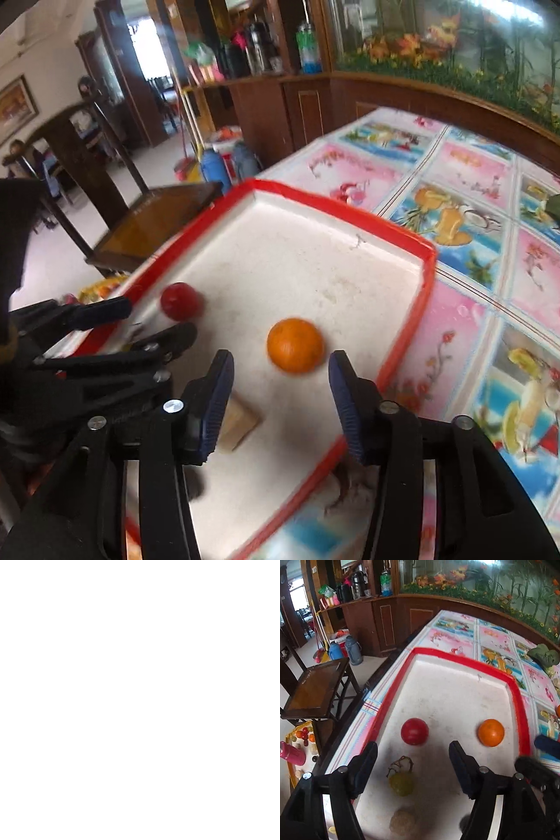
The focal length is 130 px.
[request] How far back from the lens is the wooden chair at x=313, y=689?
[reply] Approximately 21.6 inches.
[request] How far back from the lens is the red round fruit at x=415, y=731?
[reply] Approximately 5.4 inches.
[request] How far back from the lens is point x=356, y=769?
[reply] Approximately 2.7 inches.
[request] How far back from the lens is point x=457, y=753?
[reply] Approximately 3.7 inches.
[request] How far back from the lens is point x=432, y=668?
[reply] Approximately 9.1 inches.
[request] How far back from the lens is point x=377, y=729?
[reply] Approximately 5.6 inches.
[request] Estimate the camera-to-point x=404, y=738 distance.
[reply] Approximately 5.4 inches.
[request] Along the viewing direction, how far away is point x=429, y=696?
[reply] Approximately 7.6 inches.
